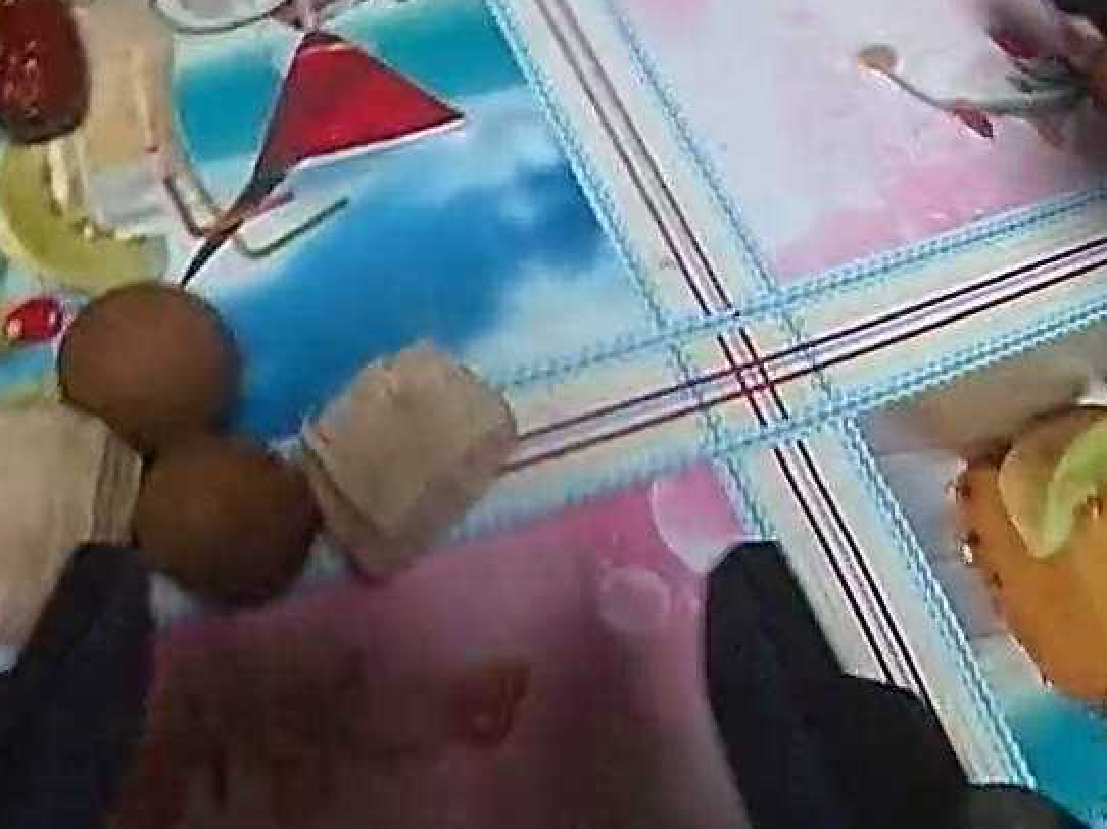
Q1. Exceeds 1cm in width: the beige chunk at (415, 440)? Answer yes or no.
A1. Yes

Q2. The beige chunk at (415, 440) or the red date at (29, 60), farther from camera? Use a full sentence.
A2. Looking at the beige chunk at (415, 440) and the red date at (29, 60), the one further back is the red date.

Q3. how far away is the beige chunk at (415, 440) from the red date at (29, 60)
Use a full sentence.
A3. distance from the red date at (29, 60) to the beige chunk at (415, 440) is roughly 91mm

